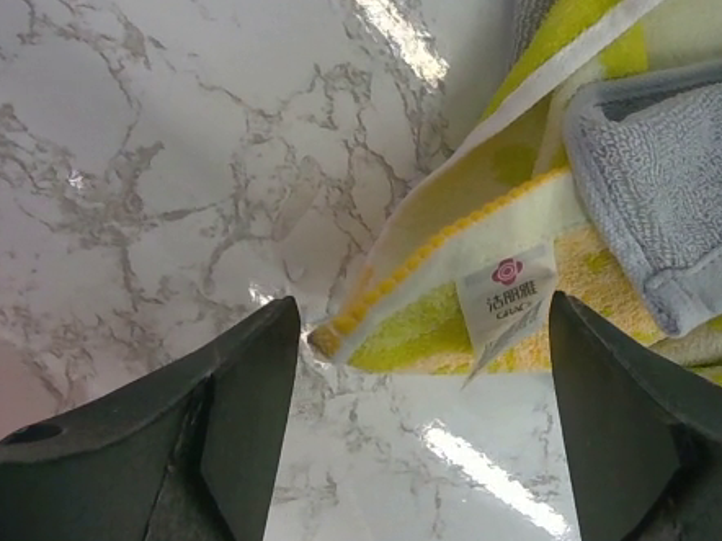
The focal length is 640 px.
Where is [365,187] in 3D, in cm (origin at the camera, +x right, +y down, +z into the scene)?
(0.2, -2.5, 19.4)

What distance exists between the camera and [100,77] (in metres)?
0.16

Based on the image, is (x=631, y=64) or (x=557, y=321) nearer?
(x=557, y=321)

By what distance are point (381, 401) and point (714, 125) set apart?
136 mm

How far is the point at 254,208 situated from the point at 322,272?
29mm

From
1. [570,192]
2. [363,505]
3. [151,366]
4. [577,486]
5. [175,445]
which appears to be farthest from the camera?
[363,505]

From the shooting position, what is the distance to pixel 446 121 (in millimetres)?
193

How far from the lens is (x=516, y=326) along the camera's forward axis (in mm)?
174

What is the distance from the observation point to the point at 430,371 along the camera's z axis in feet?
0.59

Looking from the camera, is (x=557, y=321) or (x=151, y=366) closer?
(x=557, y=321)

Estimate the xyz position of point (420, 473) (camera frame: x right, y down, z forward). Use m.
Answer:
(0.022, 0.074, 0.240)

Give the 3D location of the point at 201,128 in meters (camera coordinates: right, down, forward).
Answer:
(-0.042, -0.038, 0.175)

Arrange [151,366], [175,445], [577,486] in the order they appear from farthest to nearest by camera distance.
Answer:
[151,366]
[577,486]
[175,445]

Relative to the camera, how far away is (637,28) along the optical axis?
16.7cm

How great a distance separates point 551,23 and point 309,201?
0.277ft

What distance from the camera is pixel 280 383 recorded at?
0.14 meters

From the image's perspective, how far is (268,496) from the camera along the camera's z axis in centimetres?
12.5

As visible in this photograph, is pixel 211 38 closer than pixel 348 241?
Yes

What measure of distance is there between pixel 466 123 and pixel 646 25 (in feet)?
0.20

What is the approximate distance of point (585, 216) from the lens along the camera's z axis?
0.16 m

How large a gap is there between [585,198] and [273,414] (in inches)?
3.60

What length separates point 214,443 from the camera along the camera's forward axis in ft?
0.31
